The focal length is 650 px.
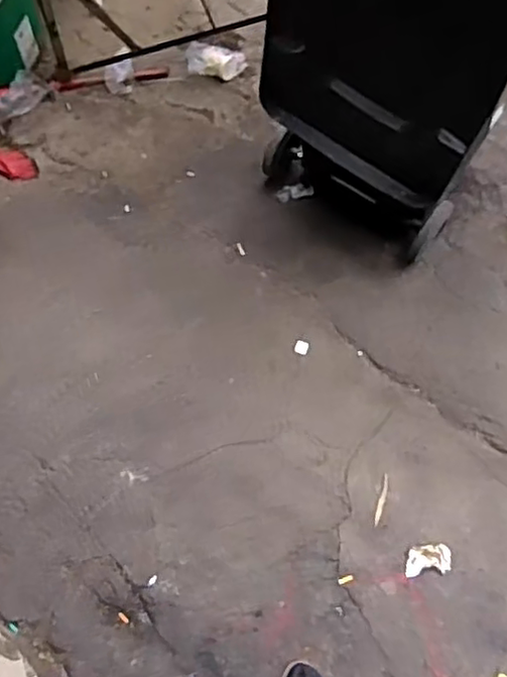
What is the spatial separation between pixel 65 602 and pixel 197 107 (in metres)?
1.72

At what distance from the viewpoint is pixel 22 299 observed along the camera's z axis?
1884 millimetres

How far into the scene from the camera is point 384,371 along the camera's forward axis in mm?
1951

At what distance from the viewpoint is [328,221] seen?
2192 millimetres

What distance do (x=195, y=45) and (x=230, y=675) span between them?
2078mm

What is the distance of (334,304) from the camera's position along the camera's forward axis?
6.670 feet

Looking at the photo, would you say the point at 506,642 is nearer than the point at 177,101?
Yes

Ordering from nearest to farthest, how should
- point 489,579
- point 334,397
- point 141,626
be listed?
point 141,626 → point 489,579 → point 334,397

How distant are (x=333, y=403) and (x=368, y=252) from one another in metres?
0.55

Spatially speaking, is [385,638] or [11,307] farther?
[11,307]

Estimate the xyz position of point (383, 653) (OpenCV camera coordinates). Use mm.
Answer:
(306, 745, 1507)

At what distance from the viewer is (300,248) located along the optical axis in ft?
6.95

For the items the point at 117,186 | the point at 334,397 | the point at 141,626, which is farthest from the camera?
the point at 117,186

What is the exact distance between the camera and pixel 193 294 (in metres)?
1.98

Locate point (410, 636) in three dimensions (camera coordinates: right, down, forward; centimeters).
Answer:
(37.6, 71.6, 154.3)

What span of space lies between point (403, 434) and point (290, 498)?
1.224ft

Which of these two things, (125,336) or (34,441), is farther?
(125,336)

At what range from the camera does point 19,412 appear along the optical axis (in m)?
1.72

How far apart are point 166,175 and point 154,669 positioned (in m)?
1.54

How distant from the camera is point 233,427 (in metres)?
1.77

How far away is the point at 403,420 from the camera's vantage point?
1.85 m

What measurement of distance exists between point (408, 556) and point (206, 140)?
1499 mm

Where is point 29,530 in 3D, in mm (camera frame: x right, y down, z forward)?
(-570, 489, 1565)
